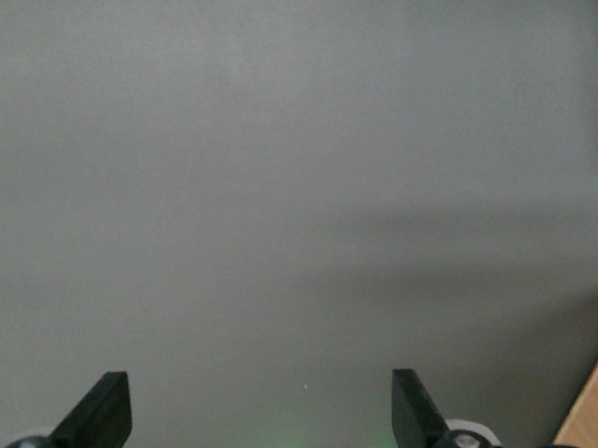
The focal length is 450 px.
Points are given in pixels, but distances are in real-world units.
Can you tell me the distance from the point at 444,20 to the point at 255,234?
36.4 cm

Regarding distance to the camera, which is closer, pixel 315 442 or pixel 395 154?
pixel 395 154

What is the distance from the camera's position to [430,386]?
680 millimetres

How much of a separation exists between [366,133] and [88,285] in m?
0.47

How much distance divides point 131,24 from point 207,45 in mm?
102

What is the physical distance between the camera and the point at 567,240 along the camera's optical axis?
1.981 ft

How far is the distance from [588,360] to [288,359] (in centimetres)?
43.4

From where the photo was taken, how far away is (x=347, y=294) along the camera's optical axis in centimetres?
64.9

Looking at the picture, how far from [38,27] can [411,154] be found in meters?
0.52

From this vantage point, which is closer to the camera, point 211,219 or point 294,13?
point 294,13

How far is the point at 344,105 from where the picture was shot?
57.9cm

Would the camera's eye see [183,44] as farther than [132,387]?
No

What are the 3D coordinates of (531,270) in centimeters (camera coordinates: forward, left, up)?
(61.9, -31.9, -6.4)

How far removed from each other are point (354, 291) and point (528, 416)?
1.093 feet

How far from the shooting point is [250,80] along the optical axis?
579 mm

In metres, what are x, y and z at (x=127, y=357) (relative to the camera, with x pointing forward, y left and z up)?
(0.709, 0.275, -0.213)

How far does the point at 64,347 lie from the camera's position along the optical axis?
714 mm

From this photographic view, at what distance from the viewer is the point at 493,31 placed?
54.3 centimetres

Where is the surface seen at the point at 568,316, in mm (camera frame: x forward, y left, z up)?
(633, -378, -130)

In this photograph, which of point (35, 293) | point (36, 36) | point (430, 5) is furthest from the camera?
point (35, 293)

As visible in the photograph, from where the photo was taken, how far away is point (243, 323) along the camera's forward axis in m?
0.68

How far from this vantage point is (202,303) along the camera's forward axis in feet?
2.21

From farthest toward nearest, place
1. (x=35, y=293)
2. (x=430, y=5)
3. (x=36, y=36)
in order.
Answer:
(x=35, y=293), (x=36, y=36), (x=430, y=5)
